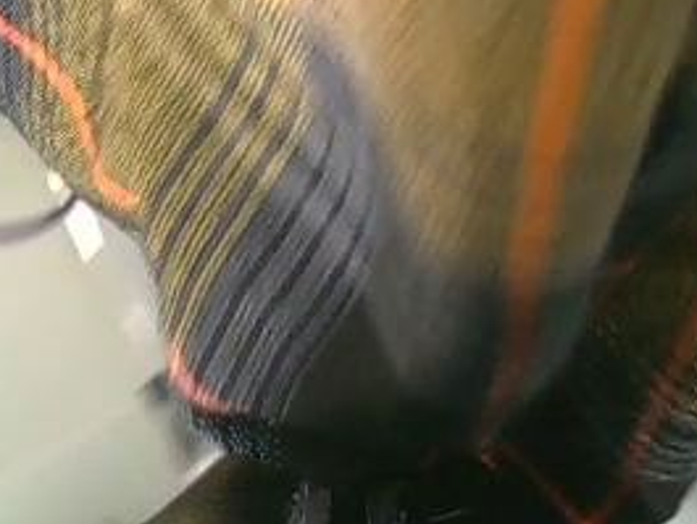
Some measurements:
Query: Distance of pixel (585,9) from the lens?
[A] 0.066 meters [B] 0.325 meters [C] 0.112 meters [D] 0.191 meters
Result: A
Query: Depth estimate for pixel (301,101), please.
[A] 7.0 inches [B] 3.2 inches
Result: B
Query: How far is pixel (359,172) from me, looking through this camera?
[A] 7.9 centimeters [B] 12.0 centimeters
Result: A
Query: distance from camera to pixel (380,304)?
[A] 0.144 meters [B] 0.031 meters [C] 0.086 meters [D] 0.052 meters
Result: C
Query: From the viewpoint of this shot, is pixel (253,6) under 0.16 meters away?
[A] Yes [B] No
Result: A
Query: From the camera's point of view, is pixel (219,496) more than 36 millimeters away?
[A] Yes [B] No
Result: A
